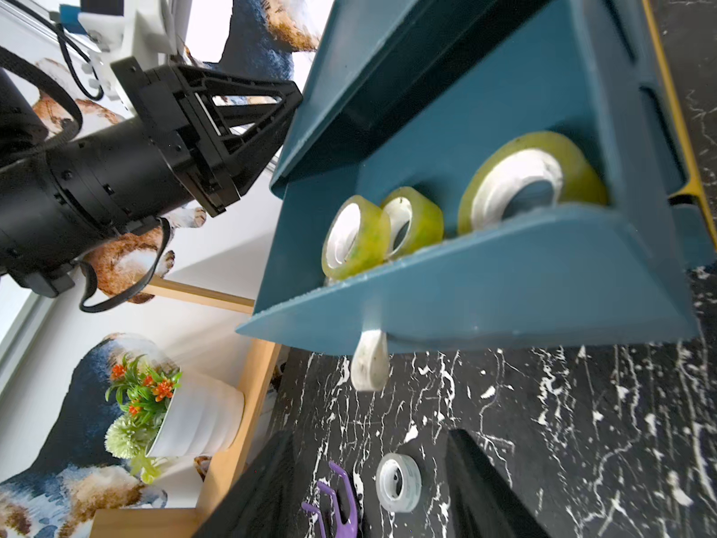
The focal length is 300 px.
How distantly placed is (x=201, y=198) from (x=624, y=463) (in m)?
0.324

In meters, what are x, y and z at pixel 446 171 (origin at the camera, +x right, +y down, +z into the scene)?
(0.050, -0.051, 0.169)

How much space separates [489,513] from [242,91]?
25.9cm

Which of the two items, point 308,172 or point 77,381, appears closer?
point 308,172

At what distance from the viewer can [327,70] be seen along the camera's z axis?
8.81 inches

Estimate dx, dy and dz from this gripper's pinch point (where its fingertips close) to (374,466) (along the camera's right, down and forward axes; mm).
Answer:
(14, 161, 249)

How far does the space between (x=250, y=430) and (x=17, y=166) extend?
432 mm

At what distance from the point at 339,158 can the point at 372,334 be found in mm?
166

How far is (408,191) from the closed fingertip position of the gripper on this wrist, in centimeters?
11.6

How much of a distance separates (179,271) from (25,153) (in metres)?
0.476

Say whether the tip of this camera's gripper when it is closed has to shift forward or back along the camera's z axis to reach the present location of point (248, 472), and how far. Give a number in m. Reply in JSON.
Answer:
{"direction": "back", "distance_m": 0.020}

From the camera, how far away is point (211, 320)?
0.652 metres

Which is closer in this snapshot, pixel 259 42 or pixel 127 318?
pixel 259 42

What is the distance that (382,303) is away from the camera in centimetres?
9.1

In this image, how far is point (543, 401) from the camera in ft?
0.746

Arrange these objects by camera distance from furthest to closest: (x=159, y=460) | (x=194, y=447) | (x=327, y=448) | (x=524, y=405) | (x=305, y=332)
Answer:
(x=159, y=460)
(x=194, y=447)
(x=327, y=448)
(x=524, y=405)
(x=305, y=332)

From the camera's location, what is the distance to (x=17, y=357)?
485mm

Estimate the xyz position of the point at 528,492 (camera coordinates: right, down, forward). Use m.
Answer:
(0.126, 0.153, 0.214)

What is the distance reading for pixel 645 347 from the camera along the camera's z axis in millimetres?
190

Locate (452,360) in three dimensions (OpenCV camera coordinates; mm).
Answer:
(99, 90, 310)

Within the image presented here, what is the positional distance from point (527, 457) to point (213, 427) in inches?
18.35

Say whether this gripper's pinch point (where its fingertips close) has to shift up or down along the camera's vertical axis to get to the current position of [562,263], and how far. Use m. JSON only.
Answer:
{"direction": "up", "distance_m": 0.053}

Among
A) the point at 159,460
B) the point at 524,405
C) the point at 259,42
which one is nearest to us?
the point at 524,405

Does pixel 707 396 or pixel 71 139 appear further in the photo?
pixel 71 139

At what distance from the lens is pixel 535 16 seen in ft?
0.488

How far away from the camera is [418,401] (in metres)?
0.326

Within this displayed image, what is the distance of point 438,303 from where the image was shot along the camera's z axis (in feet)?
0.267
